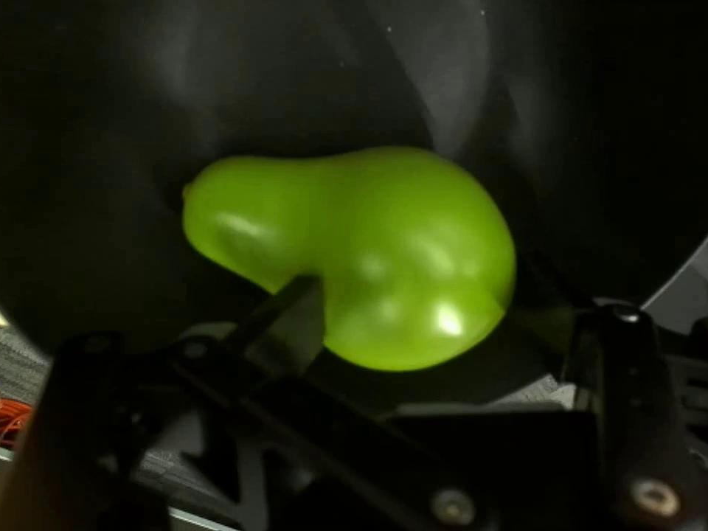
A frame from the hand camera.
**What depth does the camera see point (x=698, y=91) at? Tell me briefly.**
Maybe 12.9 cm.

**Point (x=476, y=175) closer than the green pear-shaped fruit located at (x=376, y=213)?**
No

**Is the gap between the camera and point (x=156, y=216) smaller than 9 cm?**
No

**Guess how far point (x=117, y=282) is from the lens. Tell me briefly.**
14.5 cm or so.

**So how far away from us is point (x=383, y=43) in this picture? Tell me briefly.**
Point (x=383, y=43) sits about 15.4 cm away.

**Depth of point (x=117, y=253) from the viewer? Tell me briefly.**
Approximately 14.6 cm.

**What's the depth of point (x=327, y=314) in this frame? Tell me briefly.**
I'd say 14.4 cm.

